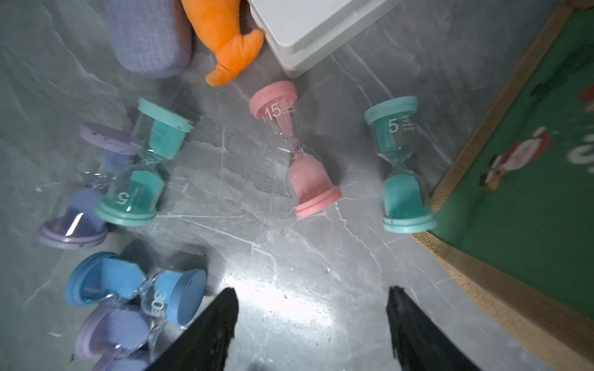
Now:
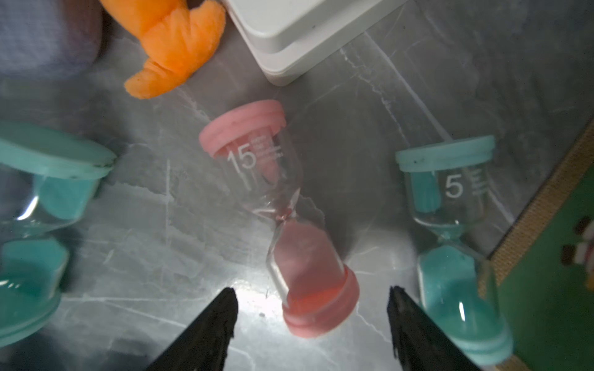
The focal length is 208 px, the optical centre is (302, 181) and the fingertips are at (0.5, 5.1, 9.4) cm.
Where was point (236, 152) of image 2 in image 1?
[270, 108]
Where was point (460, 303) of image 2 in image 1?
[404, 202]
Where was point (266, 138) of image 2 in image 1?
[286, 101]
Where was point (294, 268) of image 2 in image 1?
[301, 179]
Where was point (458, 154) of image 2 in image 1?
[393, 105]
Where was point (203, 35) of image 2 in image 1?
[251, 48]
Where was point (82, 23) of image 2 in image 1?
[185, 45]
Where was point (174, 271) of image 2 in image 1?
[225, 198]
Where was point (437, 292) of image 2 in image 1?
[394, 202]
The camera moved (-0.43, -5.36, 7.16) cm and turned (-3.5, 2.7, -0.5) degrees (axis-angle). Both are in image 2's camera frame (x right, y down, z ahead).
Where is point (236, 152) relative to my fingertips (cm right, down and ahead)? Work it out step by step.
Match in image 1: (270, 108)
Lens distortion: small, but non-square pixels can throw off triangulation
Depth ≈ 9.5 cm
Right of the camera = (x − centre x) × depth / focal length = (236 − 302) × 9.5 / 208 = -3.0 cm
Down from the camera = (y − centre y) × depth / focal length = (152 − 181) × 9.5 / 208 = -1.3 cm
From the fingertips = (right, down, depth) − fingertips = (-3.0, -1.3, 9.5) − (0.5, 5.1, 9.4) = (-3.5, -6.4, 0.1) cm
Would the fingertips close on that exact spot? no
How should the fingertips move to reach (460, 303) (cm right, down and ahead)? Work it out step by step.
Match in image 1: (404, 202)
Lens distortion: small
With the camera's turn undone = (404, 202) rotated by (3.5, -2.7, 0.5) degrees = (392, 190)
Shift in y = 190 − 303 = -113 px
Pixels from centre = 190 − 181 = 9 px
Depth = (focal length × move down − pixels from centre × move ahead) / shift = (208 × (-5.36) − 9 × 7.16) / (-113) = (-1114.88 − 64.44) / (-113) = -1179.32 / (-113) = 10.4 cm
Right of the camera ≈ 7.9 cm
Down from the camera ≈ 5.7 cm
From the fingertips = (right, down, depth) − fingertips = (7.9, 5.7, 10.4) − (0.5, 5.1, 9.4) = (7.4, 0.6, 1.0) cm
Would the fingertips close on that exact spot? no
